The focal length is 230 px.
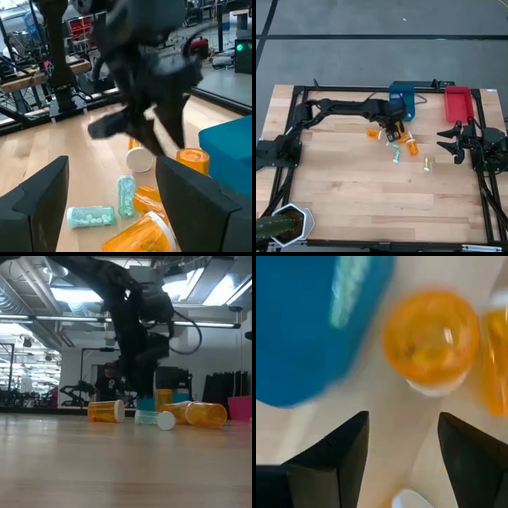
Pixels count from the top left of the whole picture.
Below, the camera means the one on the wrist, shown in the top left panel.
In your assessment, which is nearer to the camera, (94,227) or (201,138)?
(94,227)

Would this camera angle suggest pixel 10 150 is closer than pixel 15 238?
No

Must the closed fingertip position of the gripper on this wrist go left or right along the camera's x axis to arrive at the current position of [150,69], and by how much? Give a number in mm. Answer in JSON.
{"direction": "right", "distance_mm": 33}

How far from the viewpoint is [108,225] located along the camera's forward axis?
303mm

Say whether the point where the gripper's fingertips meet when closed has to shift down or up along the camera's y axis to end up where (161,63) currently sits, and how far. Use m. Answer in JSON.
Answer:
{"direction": "up", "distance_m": 0.094}

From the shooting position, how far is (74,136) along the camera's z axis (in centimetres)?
59.7

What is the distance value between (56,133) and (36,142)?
2.55 inches

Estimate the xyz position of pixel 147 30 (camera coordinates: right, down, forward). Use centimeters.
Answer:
(2.1, -9.7, 23.4)

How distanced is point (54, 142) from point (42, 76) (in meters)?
1.545

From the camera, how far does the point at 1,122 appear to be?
0.760 metres

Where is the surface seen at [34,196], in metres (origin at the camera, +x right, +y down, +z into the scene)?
(-0.027, 0.021, 0.063)

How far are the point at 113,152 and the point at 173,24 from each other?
0.301 metres

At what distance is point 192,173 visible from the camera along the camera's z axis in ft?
0.279

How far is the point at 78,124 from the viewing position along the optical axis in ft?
2.196

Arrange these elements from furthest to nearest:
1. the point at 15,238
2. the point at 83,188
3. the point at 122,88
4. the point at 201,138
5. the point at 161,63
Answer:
the point at 83,188 → the point at 201,138 → the point at 122,88 → the point at 161,63 → the point at 15,238

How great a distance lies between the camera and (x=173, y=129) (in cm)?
35.1

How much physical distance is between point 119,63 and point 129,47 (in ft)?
0.079

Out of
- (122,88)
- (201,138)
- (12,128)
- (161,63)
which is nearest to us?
(161,63)

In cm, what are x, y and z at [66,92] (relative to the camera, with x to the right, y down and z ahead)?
(-19.4, -10.9, 72.0)

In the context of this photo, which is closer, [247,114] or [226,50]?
[247,114]

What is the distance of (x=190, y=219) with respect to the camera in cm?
7.9

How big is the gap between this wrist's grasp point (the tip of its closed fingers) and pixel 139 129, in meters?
0.188

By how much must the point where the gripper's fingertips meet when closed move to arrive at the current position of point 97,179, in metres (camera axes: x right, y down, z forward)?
(-0.048, 0.077, 0.293)

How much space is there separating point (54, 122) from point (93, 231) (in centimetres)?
49.5

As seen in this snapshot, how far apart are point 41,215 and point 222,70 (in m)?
4.414

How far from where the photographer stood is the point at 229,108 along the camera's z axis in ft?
1.854

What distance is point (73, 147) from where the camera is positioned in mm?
536
